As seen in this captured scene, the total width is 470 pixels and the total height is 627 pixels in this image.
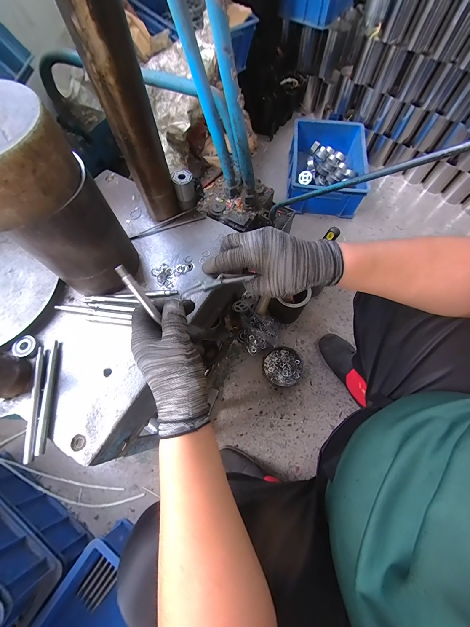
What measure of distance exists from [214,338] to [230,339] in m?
0.066

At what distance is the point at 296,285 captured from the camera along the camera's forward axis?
326 mm

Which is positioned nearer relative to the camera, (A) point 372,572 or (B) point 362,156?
(A) point 372,572

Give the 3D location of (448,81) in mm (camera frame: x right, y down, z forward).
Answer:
(759, -827, 903)

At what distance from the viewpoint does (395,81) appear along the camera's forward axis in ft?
3.262

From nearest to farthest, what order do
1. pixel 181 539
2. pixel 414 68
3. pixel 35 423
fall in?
pixel 181 539 → pixel 35 423 → pixel 414 68

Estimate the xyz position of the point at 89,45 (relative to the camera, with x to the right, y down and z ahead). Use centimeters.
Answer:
(-15.6, -28.8, 27.2)

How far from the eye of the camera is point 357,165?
1025 millimetres

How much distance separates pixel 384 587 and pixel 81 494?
772mm

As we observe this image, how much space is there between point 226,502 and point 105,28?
513 millimetres

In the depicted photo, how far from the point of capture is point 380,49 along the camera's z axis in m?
0.904

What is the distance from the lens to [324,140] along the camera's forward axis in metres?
1.153

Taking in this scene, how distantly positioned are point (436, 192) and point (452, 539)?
131.8 cm

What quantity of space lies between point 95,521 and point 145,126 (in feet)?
3.043

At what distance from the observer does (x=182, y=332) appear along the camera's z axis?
0.921 ft

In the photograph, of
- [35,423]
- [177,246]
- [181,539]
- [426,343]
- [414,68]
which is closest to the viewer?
[181,539]

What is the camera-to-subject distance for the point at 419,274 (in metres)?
0.325

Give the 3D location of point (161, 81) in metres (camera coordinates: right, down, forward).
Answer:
(-0.147, -0.461, 0.505)

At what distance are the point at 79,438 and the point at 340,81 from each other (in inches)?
60.12

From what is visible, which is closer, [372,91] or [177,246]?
[177,246]

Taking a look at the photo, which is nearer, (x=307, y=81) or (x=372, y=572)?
(x=372, y=572)

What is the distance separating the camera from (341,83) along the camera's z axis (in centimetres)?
109.2

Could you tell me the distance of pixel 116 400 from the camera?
38.4cm
